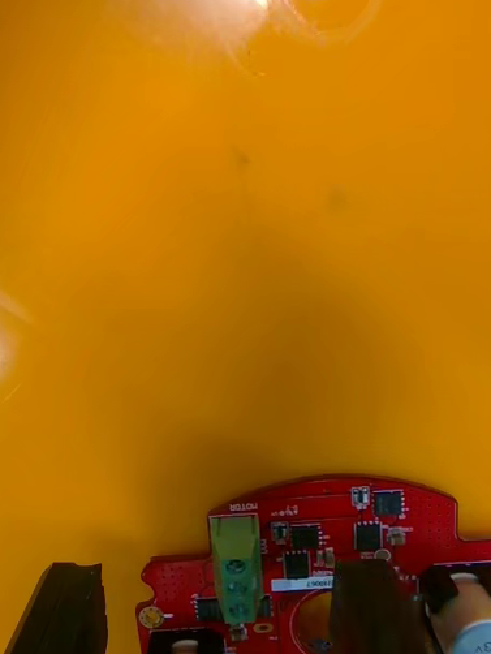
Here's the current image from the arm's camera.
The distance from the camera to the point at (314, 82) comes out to 84 millimetres.
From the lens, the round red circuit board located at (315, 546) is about 111 millimetres away.
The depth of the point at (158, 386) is 102 millimetres.
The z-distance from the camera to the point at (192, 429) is 105 millimetres.
